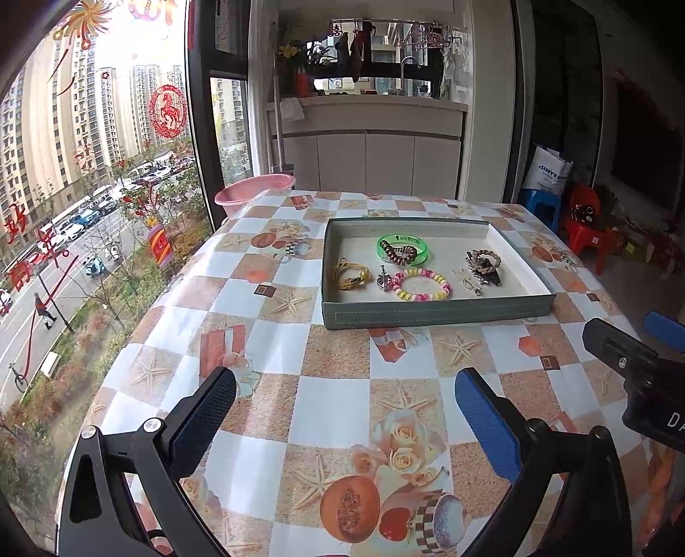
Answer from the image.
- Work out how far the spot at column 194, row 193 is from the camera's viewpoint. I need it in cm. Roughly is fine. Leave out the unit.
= 105
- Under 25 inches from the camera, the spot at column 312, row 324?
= Yep.
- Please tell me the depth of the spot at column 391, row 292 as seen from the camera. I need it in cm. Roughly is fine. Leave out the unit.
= 32
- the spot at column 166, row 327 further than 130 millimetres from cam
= Yep.
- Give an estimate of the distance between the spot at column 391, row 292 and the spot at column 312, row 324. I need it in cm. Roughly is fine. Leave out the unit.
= 10
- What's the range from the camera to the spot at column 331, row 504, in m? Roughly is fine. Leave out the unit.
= 0.14
